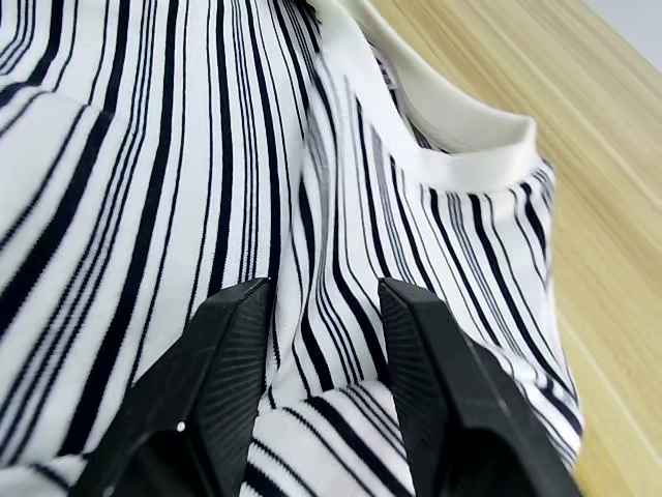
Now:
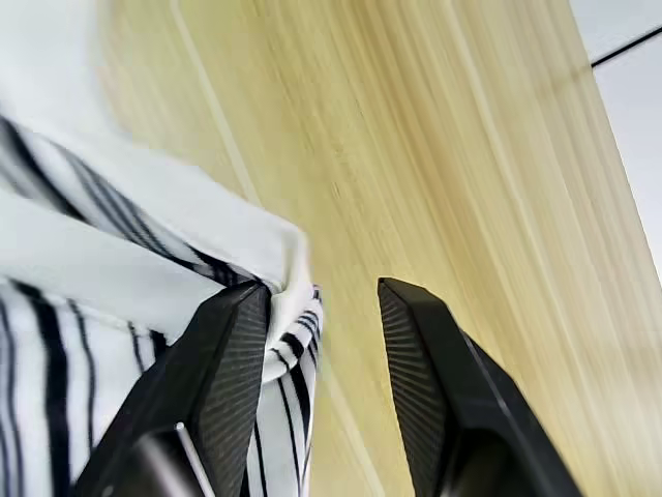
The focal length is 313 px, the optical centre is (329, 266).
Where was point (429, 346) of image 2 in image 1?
on the gripper
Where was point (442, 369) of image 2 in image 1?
on the gripper
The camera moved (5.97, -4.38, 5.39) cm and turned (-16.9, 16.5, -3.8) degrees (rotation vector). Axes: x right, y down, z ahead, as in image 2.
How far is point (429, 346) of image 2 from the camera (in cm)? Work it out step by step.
In image 1: it moves with the camera, so can't triangulate
Depth by eye ~ 6.2 cm
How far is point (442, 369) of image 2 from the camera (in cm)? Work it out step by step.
In image 1: it moves with the camera, so can't triangulate
Depth by eye ~ 5.9 cm
